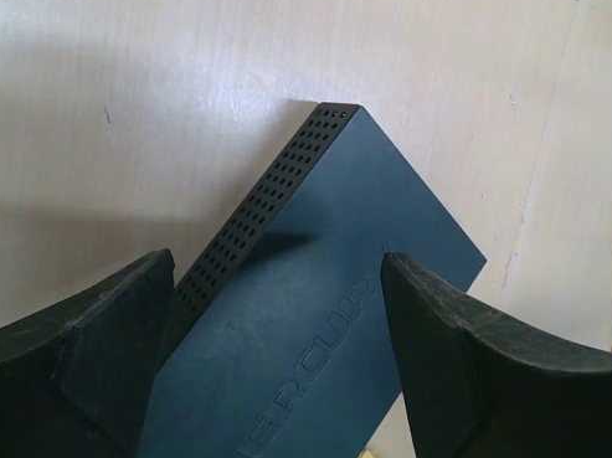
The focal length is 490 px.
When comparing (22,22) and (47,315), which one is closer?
(47,315)

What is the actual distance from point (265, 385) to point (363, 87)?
0.115 m

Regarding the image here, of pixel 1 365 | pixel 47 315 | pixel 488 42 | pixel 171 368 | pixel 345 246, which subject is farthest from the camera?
pixel 488 42

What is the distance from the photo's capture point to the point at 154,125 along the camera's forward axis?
0.492ft

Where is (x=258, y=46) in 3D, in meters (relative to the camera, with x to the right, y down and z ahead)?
(-0.016, -0.062, 0.161)

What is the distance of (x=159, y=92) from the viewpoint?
0.486 ft

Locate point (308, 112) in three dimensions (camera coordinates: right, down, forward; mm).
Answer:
(1, -43, 177)

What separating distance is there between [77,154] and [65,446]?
3.44 inches

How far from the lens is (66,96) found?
135mm

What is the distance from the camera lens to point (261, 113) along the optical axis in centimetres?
16.7

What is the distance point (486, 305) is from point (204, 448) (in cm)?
10.7

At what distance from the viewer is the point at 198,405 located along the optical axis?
0.505 ft

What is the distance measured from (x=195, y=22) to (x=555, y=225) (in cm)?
22.7

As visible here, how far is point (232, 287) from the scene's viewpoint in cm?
15.0

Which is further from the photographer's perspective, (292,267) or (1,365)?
(292,267)

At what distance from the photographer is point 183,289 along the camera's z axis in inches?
6.38

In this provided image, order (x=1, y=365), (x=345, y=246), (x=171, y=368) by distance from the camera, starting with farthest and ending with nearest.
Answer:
(x=345, y=246) > (x=171, y=368) > (x=1, y=365)

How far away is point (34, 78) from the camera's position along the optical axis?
13.0 centimetres

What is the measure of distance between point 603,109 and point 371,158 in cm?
18.8

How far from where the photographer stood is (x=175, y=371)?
0.147m

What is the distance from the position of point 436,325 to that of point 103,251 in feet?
0.350

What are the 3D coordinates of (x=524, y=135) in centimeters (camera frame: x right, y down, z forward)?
(11.0, -4.7, 24.4)

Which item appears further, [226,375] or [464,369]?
[226,375]
